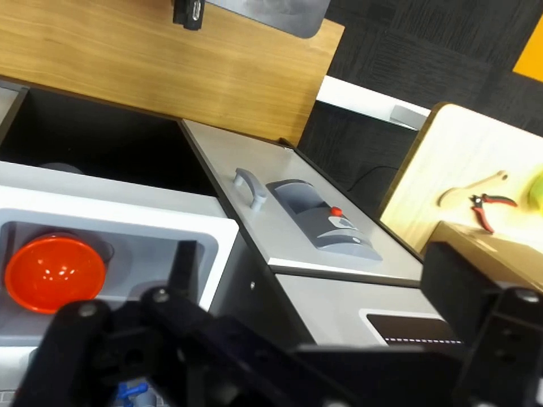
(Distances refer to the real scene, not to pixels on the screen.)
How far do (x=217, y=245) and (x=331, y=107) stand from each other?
2.528 feet

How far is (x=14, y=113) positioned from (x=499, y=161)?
915 millimetres

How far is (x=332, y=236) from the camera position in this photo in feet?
1.573

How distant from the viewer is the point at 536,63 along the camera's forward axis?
1199 mm

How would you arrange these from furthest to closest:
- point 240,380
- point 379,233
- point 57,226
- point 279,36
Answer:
point 279,36 → point 379,233 → point 57,226 → point 240,380

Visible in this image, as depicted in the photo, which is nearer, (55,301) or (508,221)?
(55,301)

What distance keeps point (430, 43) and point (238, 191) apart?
0.828 metres

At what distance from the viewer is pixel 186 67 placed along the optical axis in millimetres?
804

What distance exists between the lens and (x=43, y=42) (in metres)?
0.740

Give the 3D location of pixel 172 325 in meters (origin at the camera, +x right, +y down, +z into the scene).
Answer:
(-0.024, 0.030, 0.100)

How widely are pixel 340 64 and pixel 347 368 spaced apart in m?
1.053

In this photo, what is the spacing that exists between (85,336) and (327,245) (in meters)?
0.390

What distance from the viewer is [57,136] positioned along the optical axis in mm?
752

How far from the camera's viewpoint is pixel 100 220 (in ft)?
1.332

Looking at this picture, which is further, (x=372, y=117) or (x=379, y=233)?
(x=372, y=117)

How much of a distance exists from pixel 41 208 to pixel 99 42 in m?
0.495

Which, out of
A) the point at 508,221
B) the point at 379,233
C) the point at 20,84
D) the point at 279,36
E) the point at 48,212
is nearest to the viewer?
the point at 48,212

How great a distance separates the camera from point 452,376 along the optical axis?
0.298 feet

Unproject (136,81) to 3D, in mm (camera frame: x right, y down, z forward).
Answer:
(-268, -241, 803)

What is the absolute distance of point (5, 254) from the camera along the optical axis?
0.423 metres

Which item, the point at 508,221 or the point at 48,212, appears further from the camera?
the point at 508,221

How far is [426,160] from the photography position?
0.850 meters

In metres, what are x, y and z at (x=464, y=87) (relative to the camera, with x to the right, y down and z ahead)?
(0.532, -0.323, 1.205)
